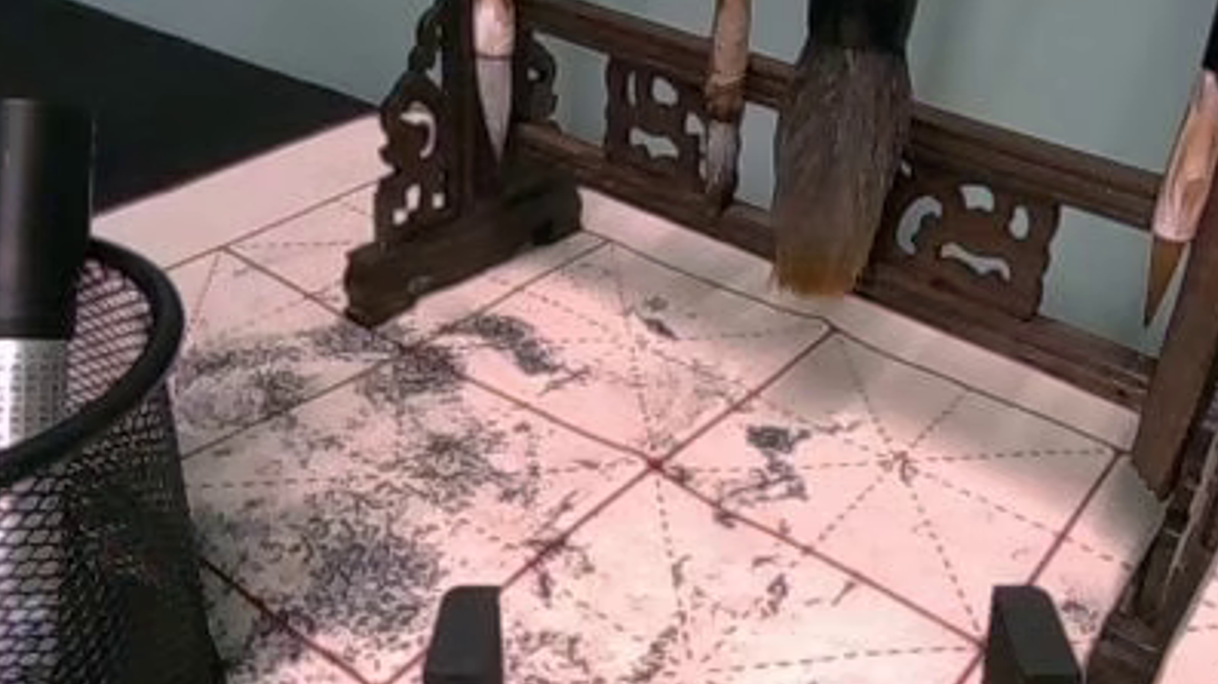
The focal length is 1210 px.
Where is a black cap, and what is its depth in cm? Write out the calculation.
Position in the image: (32, 151)
Opposite edges: (20, 337), (40, 101)
Size in the image = sqrt((40 - 20)^2 + (337 - 101)^2) = 237 px
Physical size ≈ 4.5 cm
Depth = focal length * physical size / size in the image = 1210 * 4.5 / 237 = 23.0 cm
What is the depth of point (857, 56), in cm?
28.4
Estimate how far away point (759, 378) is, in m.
0.386
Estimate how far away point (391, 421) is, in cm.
35.5
